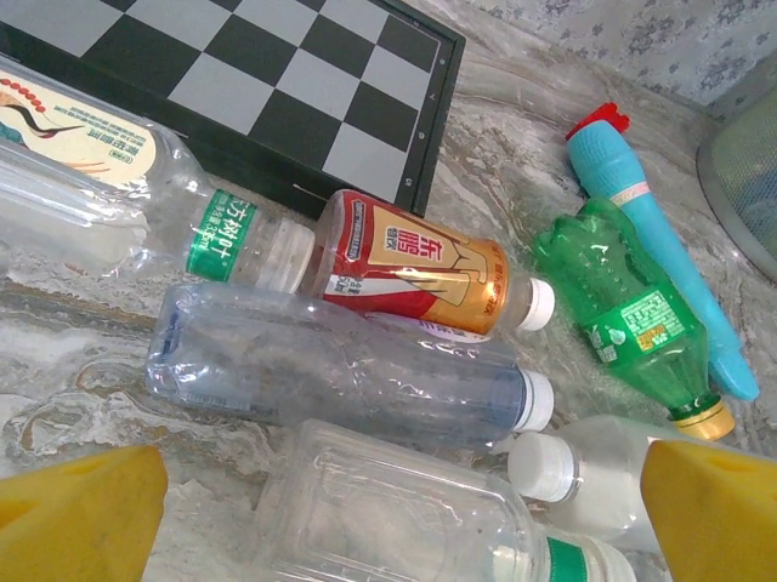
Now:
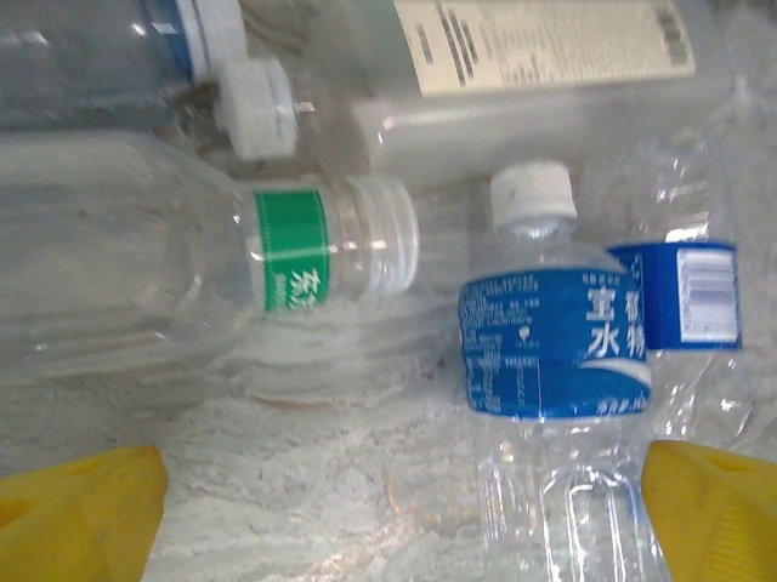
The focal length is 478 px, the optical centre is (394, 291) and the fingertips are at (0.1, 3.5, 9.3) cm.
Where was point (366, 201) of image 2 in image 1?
[603, 558]
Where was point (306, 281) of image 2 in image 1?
out of view
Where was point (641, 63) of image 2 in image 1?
out of view
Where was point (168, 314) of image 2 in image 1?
out of view
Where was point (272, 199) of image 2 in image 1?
[557, 543]
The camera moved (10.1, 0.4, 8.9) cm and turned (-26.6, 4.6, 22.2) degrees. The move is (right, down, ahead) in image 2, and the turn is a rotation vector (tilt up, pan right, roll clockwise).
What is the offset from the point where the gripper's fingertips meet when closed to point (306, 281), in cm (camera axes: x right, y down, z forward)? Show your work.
Same point in image 1: out of view, so can't triangulate
Depth by eye ≈ 13.7 cm
Right of the camera = (x - centre x) * depth / focal length = (306 - 394) * 13.7 / 478 = -2.5 cm
Down from the camera = (y - centre y) * depth / focal length = (281 - 291) * 13.7 / 478 = -0.3 cm
From the fingertips = (right, down, depth) - fingertips = (-2.5, -0.3, 13.7) - (0.1, 3.5, 9.3) = (-2.6, -3.8, 4.4) cm
Would closing now pinch that exact spot? no
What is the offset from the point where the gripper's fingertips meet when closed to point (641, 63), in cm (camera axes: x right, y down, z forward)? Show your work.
Same point in image 1: out of view, so can't triangulate
Depth by eye ≈ 17.8 cm
Right of the camera = (x - centre x) * depth / focal length = (641 - 394) * 17.8 / 478 = 9.2 cm
Down from the camera = (y - centre y) * depth / focal length = (63 - 291) * 17.8 / 478 = -8.5 cm
From the fingertips = (right, down, depth) - fingertips = (9.2, -8.5, 17.8) - (0.1, 3.5, 9.3) = (9.1, -12.0, 8.5) cm
Would closing now pinch that exact spot? no
